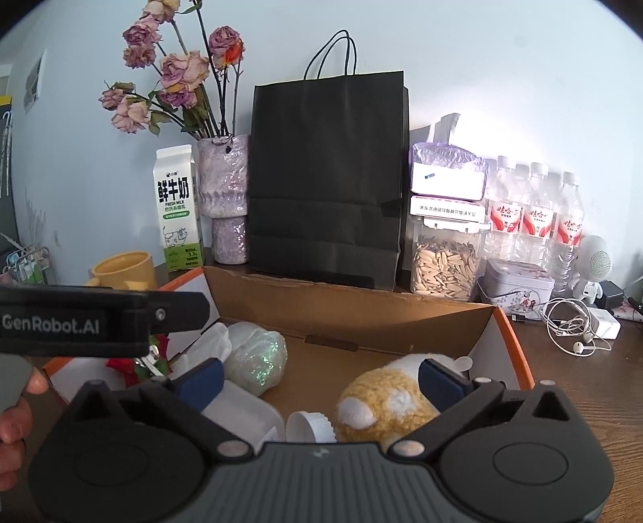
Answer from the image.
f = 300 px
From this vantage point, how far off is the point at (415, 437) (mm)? 60
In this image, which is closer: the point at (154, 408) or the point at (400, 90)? point at (154, 408)
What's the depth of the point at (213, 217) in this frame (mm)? 506
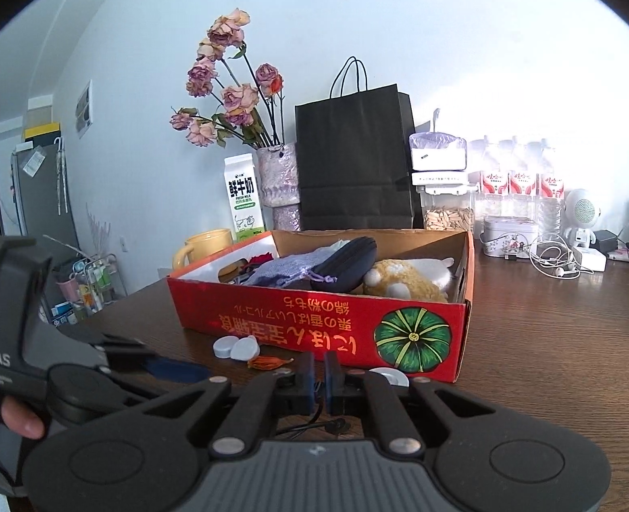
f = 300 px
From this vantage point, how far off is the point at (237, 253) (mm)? 448
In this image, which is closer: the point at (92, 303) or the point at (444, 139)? point at (444, 139)
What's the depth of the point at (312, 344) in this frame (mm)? 256
